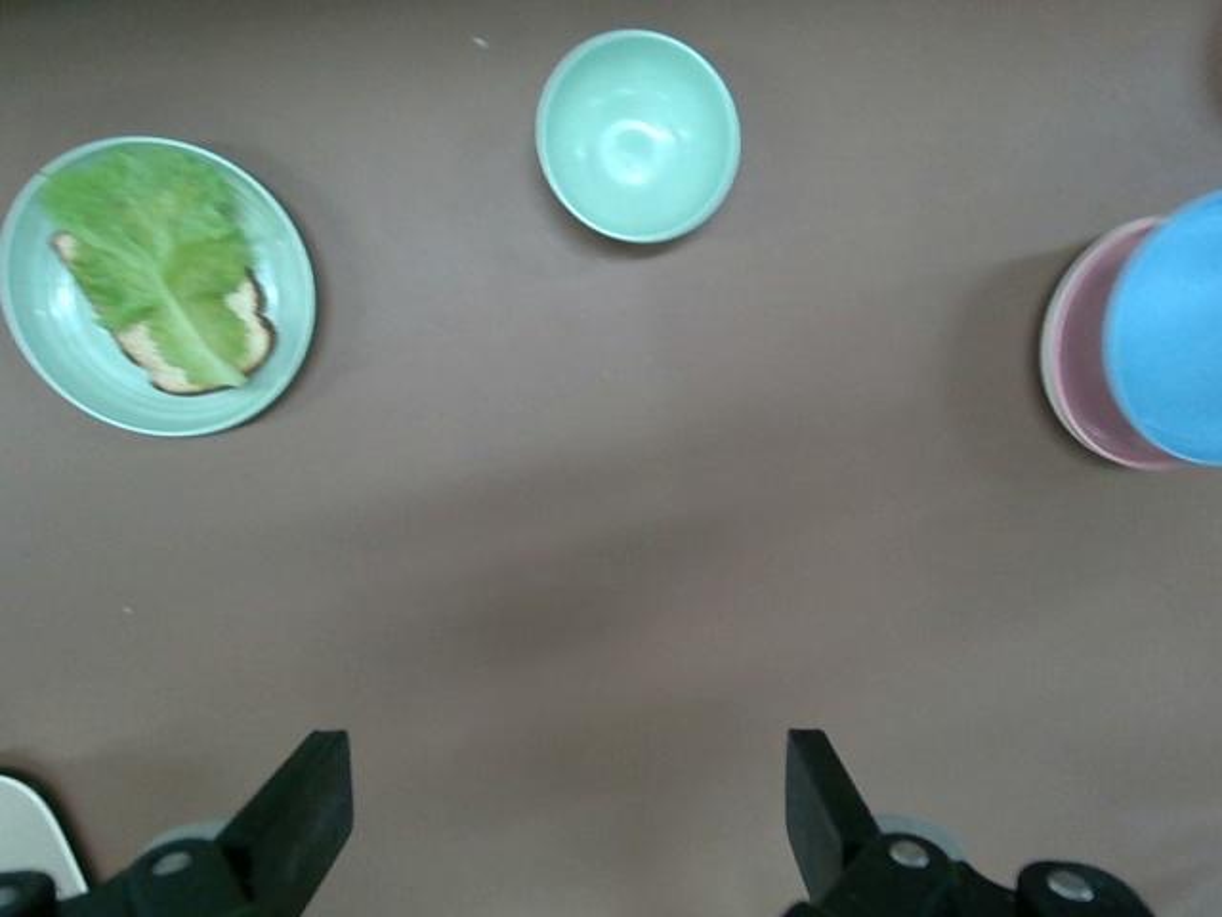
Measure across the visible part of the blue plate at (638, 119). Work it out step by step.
Real size ≈ 13.9 cm
Opposite edges: (537, 136), (739, 136)
Apparent size = 739 - 537 = 202 px
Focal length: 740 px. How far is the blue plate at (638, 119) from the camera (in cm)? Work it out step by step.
Distance = focal length * real size / apparent size = 740 * 13.9 / 202 = 50.9 cm
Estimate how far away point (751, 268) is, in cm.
57.0
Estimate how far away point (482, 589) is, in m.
0.587
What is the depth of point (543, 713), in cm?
60.9
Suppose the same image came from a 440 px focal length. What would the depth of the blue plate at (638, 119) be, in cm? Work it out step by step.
Distance = focal length * real size / apparent size = 440 * 13.9 / 202 = 30.3 cm
